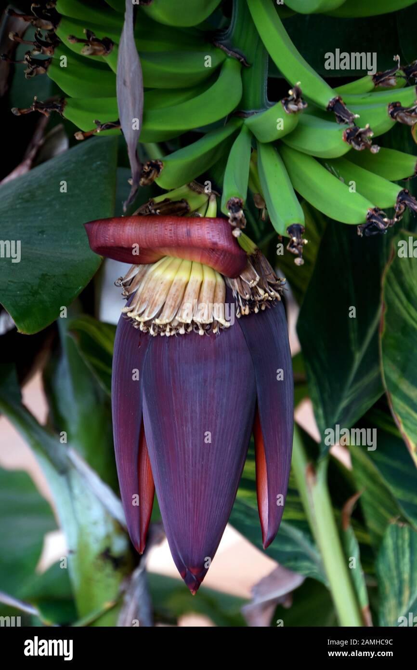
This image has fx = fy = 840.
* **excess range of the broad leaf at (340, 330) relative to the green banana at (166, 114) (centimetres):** 35.2
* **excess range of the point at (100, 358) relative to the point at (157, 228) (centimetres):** 37.3
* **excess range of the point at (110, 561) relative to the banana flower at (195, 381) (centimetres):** 42.3
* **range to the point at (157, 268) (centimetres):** 61.1
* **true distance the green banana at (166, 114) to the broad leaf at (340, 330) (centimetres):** 41.8
